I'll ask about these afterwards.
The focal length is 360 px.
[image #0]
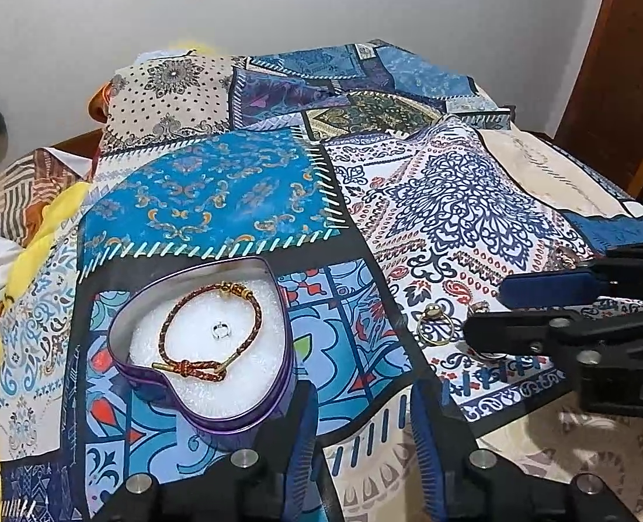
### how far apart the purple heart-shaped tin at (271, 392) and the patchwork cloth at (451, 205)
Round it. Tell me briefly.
Roughly 0.17 m in a straight line.

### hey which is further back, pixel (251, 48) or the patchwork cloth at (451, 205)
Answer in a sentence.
Pixel (251, 48), it's more distant.

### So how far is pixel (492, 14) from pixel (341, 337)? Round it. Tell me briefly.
Roughly 1.90 m.

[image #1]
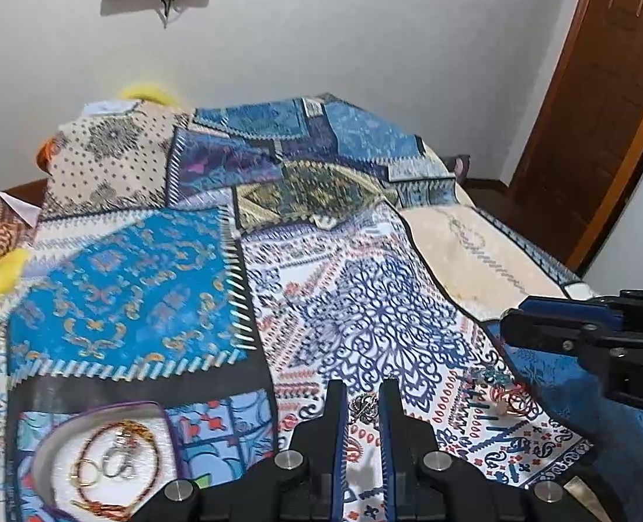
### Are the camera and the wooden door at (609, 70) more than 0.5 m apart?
yep

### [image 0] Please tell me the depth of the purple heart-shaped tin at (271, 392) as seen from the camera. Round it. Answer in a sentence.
That's 0.15 m.

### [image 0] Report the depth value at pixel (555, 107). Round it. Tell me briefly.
Looks like 1.82 m.

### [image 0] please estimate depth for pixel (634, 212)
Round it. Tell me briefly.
Maybe 0.30 m.

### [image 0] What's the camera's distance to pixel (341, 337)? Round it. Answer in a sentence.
I'd say 0.20 m.

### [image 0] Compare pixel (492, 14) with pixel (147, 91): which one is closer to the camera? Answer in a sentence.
The closer one is pixel (147, 91).

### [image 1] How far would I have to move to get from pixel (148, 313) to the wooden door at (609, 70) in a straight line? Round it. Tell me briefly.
Close to 2.19 m.

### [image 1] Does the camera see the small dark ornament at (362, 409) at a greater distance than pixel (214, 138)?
nope

